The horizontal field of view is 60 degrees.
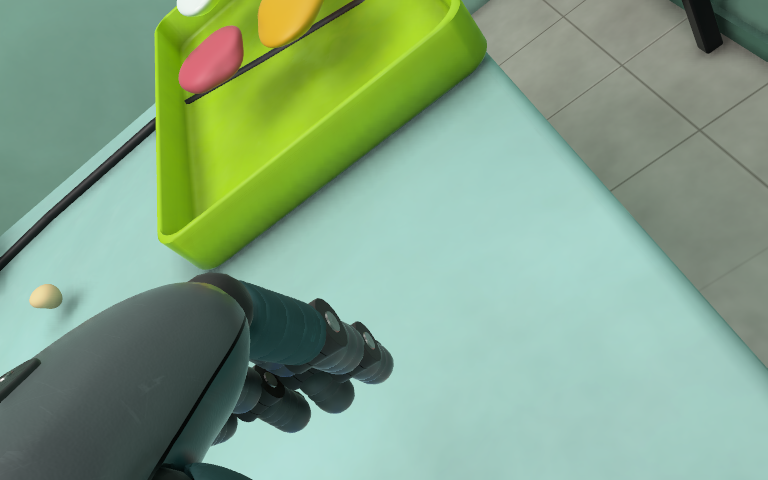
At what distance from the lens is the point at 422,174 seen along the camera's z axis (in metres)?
0.57

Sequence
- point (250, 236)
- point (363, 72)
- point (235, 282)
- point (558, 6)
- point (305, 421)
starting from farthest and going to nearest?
1. point (558, 6)
2. point (363, 72)
3. point (250, 236)
4. point (305, 421)
5. point (235, 282)

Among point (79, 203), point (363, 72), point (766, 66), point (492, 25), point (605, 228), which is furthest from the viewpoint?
point (492, 25)

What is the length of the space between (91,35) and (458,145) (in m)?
1.55

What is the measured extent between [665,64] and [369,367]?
1.48 metres

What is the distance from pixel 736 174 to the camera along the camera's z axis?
4.044ft

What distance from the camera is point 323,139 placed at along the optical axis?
0.61m

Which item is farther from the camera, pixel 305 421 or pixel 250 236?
pixel 250 236

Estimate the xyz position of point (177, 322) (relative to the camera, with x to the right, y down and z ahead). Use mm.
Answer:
(-36, 14, 116)

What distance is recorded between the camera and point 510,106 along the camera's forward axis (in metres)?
0.55

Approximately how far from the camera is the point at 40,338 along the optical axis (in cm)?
81.9

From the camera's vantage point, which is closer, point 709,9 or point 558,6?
point 709,9

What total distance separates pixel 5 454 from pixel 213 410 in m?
0.04

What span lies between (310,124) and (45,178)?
1.60 m

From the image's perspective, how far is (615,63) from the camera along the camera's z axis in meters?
1.57

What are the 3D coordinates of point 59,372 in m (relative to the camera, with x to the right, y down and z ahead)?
(-0.048, 0.020, 0.098)

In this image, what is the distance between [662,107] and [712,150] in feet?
0.57

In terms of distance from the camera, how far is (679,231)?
4.056 ft

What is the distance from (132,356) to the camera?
4.07 inches

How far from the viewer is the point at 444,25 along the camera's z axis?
56.8 centimetres

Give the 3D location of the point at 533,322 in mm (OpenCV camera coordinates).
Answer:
(97, 53, 427)

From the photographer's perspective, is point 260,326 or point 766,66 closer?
point 260,326

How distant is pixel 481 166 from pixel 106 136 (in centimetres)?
171.1
